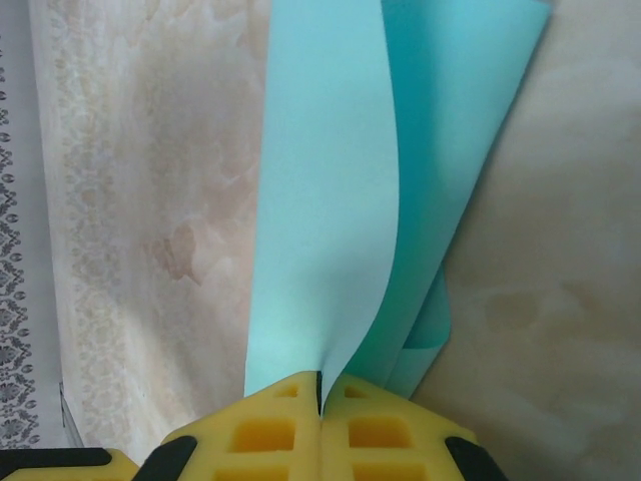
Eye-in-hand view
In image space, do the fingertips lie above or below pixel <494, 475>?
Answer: Above.
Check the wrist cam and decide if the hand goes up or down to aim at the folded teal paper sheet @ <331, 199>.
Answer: Up.
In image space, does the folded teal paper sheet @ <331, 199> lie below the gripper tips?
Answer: No.
